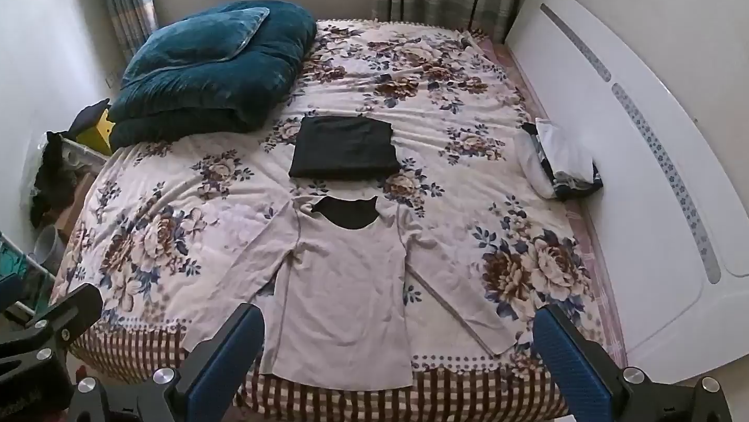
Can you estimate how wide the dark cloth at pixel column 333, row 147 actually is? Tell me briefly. About 12.1 in.
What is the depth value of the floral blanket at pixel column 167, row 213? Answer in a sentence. Its depth is about 31.5 in.
